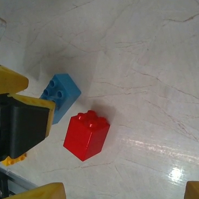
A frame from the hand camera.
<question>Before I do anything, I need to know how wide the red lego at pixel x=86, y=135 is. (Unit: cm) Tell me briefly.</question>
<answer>4.3 cm or so.</answer>
